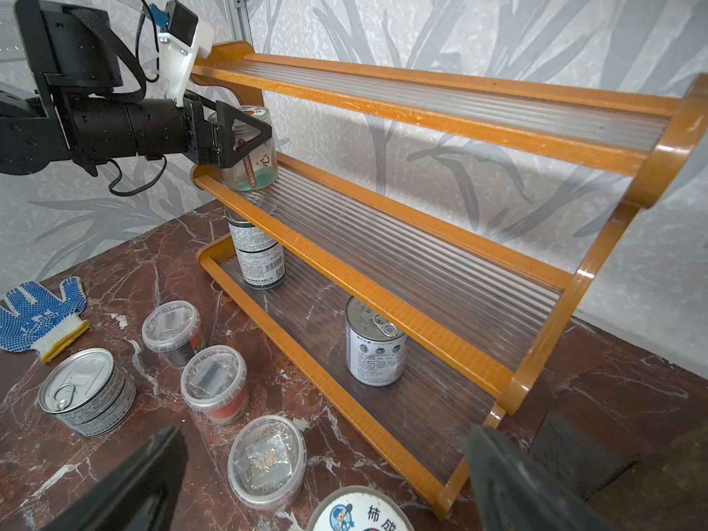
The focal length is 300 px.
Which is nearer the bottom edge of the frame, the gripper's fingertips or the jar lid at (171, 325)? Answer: The gripper's fingertips.
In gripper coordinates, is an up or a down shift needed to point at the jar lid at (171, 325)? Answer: Down.
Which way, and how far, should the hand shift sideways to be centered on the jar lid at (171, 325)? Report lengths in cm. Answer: 20.4cm left.
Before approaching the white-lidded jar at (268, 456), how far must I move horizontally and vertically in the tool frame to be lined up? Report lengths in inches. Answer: 2.1in left, 7.0in down.
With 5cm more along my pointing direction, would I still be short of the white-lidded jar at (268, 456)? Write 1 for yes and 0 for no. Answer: 1
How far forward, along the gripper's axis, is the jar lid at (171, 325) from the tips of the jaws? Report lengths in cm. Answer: 25.4cm.
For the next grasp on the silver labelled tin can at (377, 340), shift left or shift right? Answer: Right.
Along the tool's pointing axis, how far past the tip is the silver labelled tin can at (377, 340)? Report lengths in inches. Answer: 7.1in.
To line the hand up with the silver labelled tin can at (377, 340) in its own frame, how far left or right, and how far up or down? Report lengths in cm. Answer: 5.2cm right, 11.2cm down.
